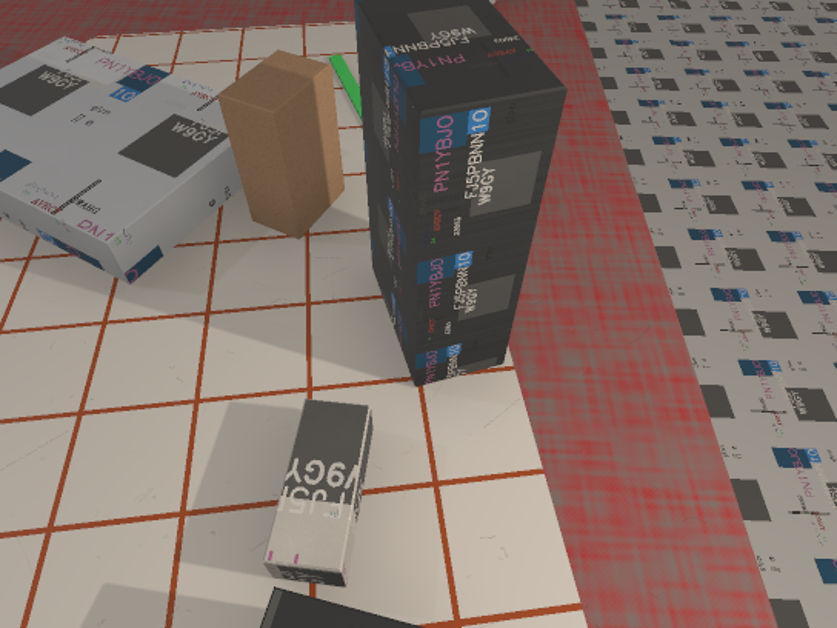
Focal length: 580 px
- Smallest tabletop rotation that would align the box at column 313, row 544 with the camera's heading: 5 deg
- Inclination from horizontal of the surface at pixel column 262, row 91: 0 deg
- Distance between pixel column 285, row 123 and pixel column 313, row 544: 0.207 m
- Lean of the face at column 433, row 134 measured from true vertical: 0 deg
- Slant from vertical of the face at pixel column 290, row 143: 0 deg
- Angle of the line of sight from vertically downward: 38 deg
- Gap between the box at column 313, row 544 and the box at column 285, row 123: 0.128 m
